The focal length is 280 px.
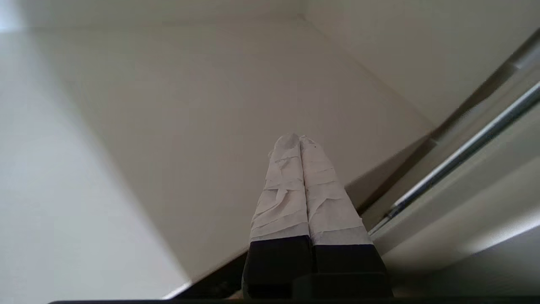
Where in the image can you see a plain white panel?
(202, 126)

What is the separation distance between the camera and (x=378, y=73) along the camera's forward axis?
25.29 inches

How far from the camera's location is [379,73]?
641mm
